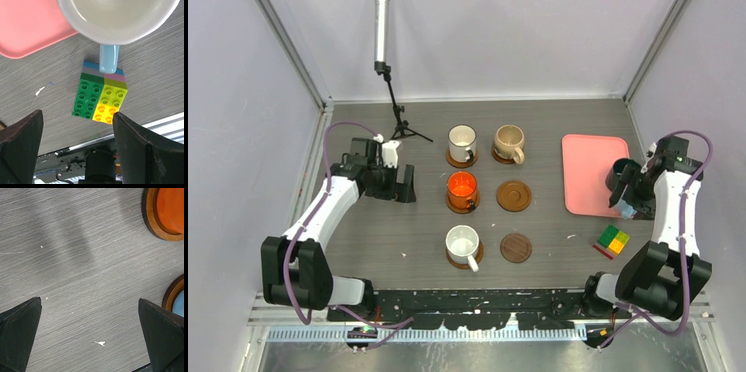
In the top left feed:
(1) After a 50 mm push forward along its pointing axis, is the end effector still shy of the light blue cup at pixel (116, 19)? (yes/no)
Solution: No
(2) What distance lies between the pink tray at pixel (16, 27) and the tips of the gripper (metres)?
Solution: About 0.168 m straight-line.
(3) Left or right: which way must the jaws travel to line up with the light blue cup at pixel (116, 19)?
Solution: The answer is right.
